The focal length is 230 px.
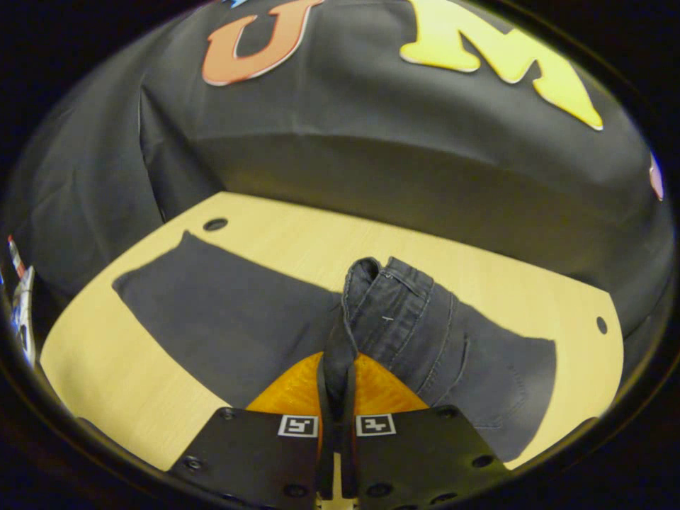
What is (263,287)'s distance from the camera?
0.266 meters

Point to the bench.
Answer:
(92, 368)

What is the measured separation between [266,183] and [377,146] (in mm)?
252

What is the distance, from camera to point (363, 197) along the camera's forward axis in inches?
15.41

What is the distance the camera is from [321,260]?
1.079 ft

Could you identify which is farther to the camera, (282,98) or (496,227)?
(496,227)

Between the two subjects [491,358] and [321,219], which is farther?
[321,219]

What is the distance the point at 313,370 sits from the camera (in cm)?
11.0

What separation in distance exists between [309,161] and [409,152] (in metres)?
0.168

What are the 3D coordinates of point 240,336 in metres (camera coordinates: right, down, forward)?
(-0.100, 0.093, 0.200)

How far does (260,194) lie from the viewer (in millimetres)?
475

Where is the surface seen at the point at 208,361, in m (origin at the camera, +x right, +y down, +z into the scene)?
(-0.131, 0.120, 0.176)

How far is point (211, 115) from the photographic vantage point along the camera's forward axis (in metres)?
0.324

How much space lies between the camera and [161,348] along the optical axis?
0.582 feet

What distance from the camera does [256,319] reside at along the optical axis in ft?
0.718

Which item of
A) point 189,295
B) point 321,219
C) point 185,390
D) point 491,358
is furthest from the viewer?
point 321,219

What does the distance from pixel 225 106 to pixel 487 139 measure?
45.1cm

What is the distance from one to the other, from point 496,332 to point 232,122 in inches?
22.40

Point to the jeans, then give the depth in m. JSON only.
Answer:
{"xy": [219, 319], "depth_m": 0.216}
